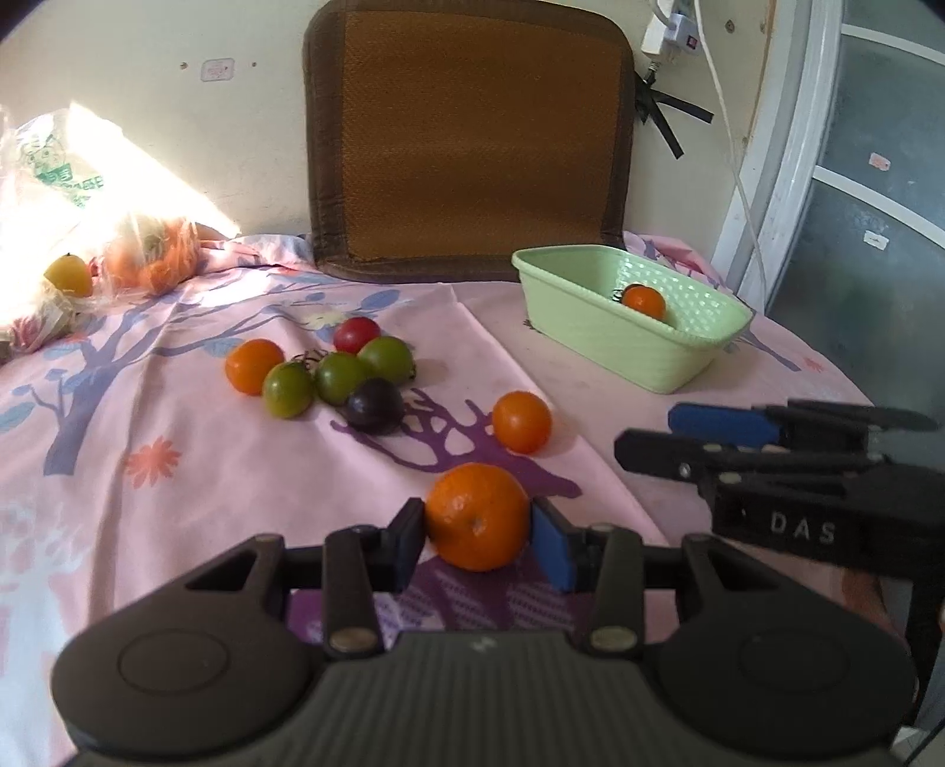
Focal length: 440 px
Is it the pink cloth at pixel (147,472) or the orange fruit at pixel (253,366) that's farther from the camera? the orange fruit
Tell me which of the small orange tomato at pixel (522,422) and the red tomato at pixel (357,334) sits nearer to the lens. the small orange tomato
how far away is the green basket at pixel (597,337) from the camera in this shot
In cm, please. 29.3 cm
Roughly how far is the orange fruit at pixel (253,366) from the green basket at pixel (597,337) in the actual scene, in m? 0.218 m
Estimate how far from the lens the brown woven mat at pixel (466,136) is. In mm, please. 404 mm
